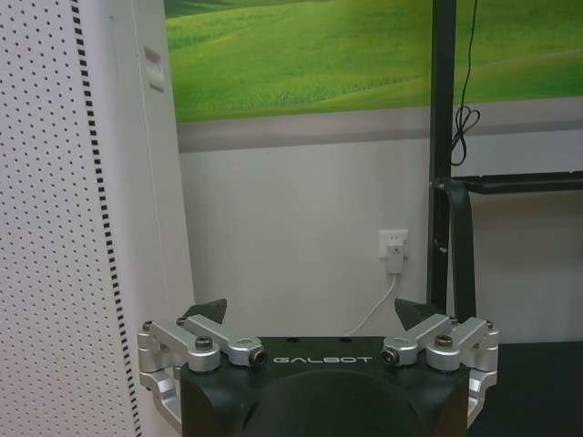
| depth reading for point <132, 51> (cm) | 59.8 |
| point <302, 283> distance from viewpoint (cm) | 109.8 |
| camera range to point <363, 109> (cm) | 98.2 |
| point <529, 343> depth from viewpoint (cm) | 104.1 |
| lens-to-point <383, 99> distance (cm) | 97.3 |
